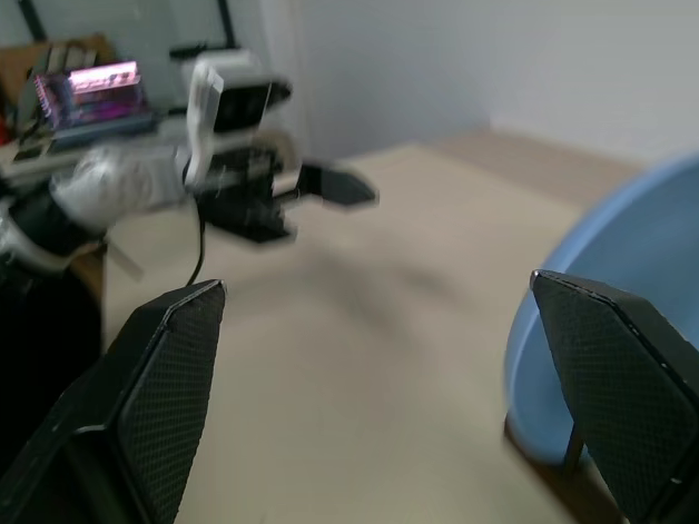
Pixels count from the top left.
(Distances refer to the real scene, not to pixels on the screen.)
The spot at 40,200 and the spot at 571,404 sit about 39.5 cm from each other.
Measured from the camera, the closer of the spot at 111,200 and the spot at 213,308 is the spot at 213,308.
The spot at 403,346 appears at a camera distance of 38.5 cm.
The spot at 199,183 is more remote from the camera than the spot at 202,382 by 25.9 cm.
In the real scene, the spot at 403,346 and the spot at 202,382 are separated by 31.6 cm, point to point.
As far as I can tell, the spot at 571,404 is 8.7 cm from the camera.
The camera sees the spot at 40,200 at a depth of 34.3 cm.
